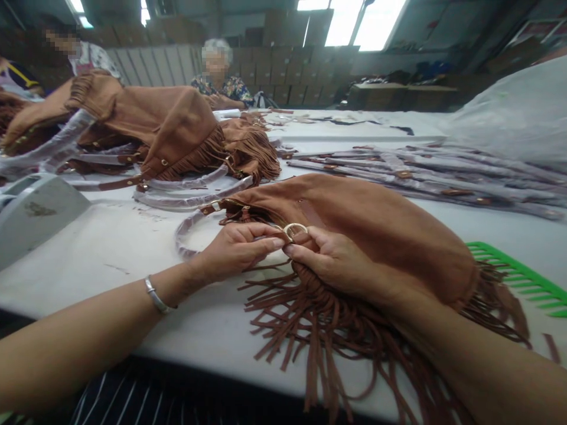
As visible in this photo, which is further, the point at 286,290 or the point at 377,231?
the point at 377,231

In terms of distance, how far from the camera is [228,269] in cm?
19.1

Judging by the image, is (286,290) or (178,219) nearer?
(286,290)

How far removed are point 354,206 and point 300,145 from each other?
562 mm

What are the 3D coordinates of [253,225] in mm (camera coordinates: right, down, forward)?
(-39, 22, 230)

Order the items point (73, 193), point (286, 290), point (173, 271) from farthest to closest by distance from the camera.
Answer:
point (73, 193) > point (286, 290) > point (173, 271)

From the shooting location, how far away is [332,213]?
1.112 feet

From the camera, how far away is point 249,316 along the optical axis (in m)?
0.219

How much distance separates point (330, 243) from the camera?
0.734ft

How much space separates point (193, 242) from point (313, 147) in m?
0.661

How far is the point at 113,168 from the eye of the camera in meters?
0.479

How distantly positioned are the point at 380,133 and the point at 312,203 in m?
0.878

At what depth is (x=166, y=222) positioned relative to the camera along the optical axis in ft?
1.082

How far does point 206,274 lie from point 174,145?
382 millimetres

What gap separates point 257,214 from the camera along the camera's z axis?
1.175 feet

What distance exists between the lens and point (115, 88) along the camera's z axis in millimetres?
427

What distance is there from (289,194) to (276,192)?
0.084 ft

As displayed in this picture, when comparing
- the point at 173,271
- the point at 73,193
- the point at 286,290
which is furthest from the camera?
the point at 73,193

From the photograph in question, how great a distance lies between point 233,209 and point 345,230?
203 millimetres

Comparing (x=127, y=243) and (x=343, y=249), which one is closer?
(x=343, y=249)

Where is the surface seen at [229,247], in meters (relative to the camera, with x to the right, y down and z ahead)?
(-0.058, 0.051, 0.194)

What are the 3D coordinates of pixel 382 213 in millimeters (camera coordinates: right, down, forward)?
(141, 2, 318)

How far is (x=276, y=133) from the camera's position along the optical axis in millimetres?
899
